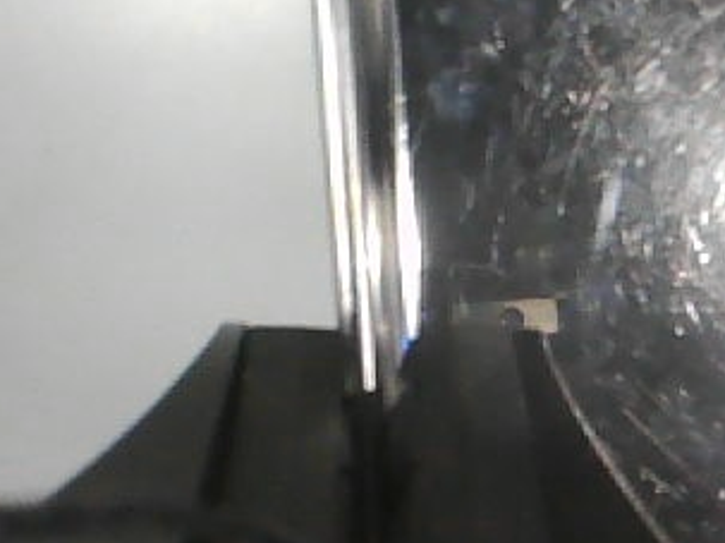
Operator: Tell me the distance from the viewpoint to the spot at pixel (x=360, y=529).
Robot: Approximately 0.096m.
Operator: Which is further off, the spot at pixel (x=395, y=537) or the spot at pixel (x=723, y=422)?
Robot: The spot at pixel (x=723, y=422), I'd say.
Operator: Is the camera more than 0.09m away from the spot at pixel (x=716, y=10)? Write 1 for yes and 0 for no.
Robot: 1
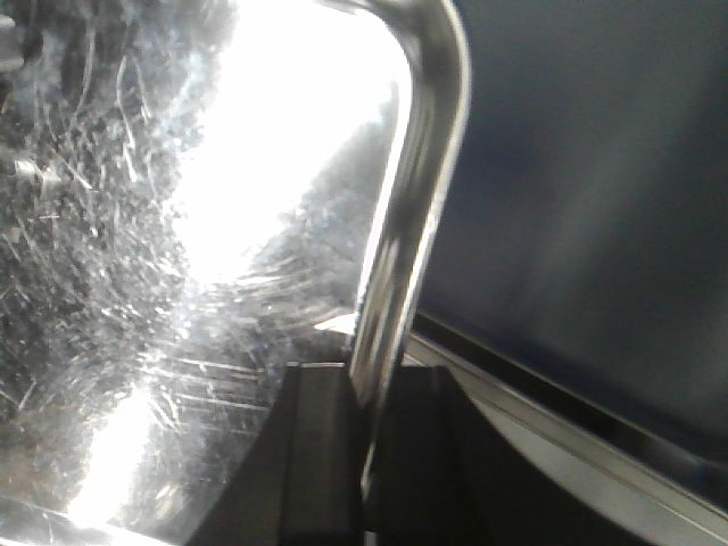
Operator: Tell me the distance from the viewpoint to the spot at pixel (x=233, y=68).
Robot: Approximately 0.124m.
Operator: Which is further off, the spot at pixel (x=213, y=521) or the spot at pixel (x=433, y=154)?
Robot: The spot at pixel (x=433, y=154), I'd say.
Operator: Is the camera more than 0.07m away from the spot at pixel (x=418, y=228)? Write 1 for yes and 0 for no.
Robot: 1
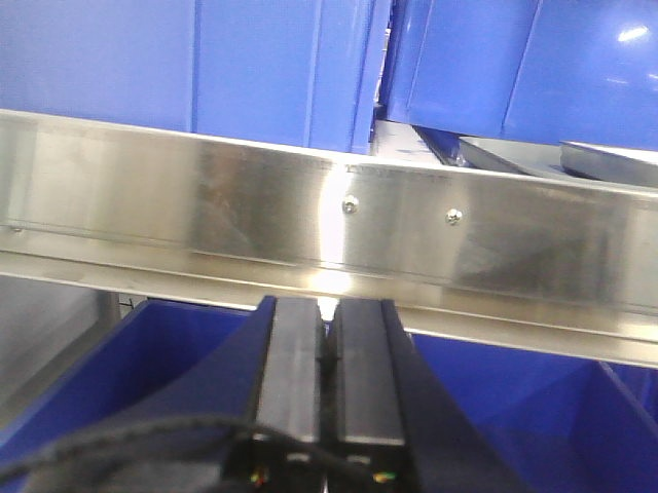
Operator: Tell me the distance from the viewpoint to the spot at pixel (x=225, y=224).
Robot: Approximately 0.292m.
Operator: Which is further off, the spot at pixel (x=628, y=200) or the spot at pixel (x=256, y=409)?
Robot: The spot at pixel (x=628, y=200), I'd say.
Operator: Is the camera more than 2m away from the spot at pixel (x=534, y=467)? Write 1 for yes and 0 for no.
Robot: 0
